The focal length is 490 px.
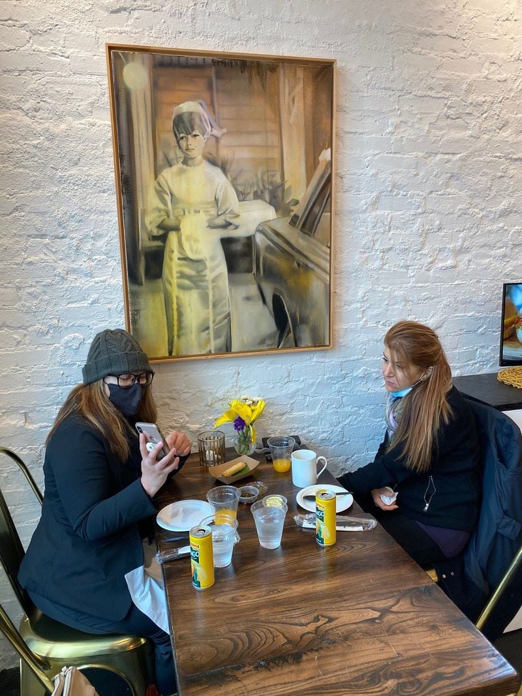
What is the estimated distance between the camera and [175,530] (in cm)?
137

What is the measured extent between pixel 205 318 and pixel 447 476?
1.05 meters

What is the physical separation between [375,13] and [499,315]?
4.57ft

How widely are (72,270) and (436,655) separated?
5.15 feet

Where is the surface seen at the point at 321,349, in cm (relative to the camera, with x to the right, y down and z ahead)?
(25, 1, 206)

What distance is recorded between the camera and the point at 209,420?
79.0 inches

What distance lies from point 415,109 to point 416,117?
3 centimetres

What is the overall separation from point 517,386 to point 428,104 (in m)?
1.25

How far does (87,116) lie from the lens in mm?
1680

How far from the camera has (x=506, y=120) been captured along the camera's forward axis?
7.00ft

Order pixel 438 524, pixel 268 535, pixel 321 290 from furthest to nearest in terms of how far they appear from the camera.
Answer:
pixel 321 290 → pixel 438 524 → pixel 268 535

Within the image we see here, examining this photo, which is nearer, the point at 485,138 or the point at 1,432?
the point at 1,432

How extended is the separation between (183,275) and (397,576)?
1.23m

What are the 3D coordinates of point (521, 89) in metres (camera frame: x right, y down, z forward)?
(1.14, -1.13, 2.13)

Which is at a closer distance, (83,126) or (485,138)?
(83,126)

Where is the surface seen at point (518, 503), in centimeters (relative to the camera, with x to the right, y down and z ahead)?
(81, 49, 153)

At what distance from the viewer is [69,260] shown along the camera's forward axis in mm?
1749

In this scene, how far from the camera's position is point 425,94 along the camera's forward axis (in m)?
2.01

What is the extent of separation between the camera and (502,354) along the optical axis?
2.18m

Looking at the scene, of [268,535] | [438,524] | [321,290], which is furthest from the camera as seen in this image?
[321,290]

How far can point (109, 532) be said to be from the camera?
1.33m

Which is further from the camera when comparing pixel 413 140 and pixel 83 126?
pixel 413 140

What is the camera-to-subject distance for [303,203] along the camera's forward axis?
1911mm
